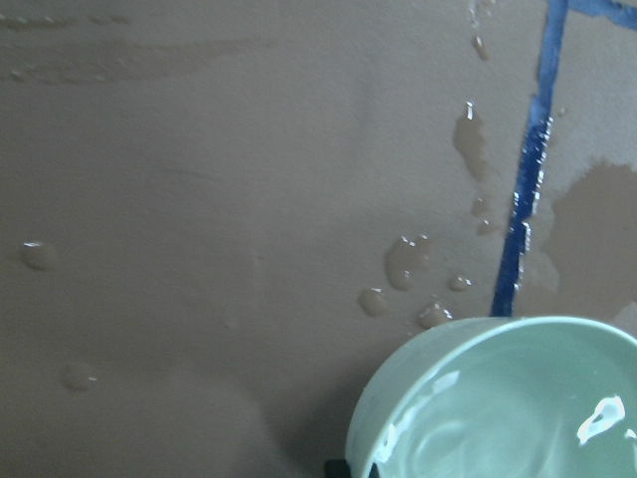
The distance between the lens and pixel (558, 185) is 21 centimetres.
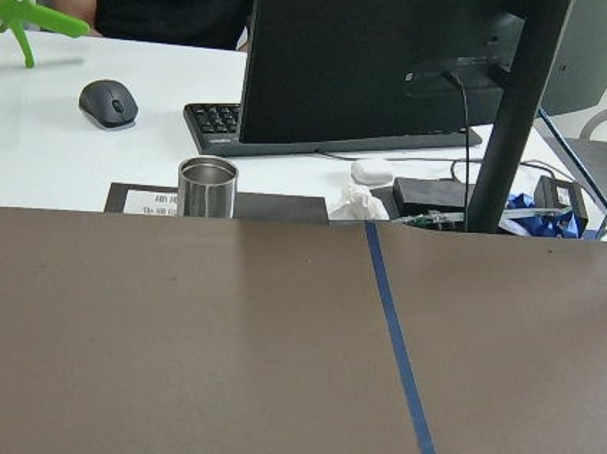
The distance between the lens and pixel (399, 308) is 54 centimetres.
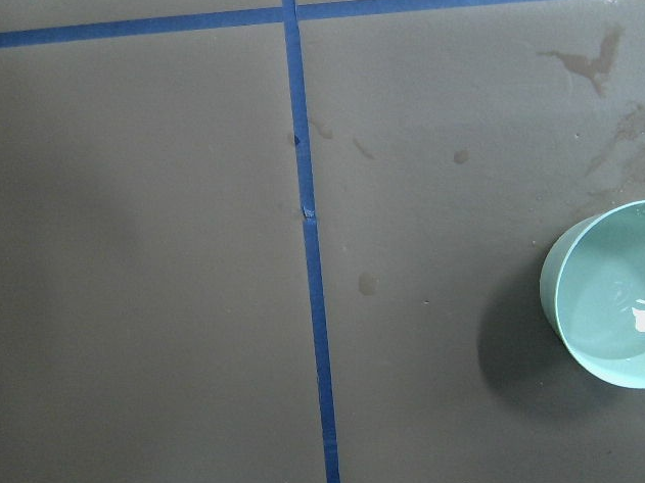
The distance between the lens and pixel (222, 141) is 32 centimetres.
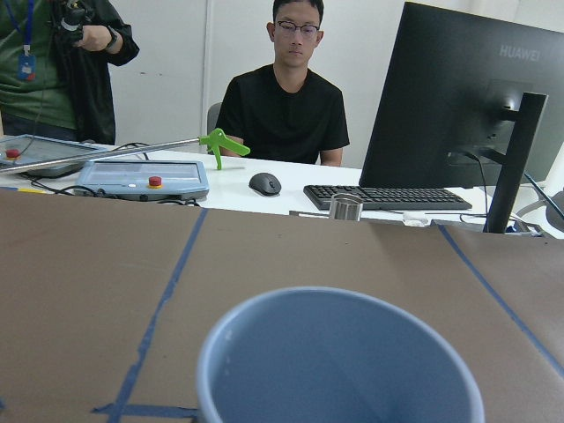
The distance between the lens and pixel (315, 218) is 68 centimetres.
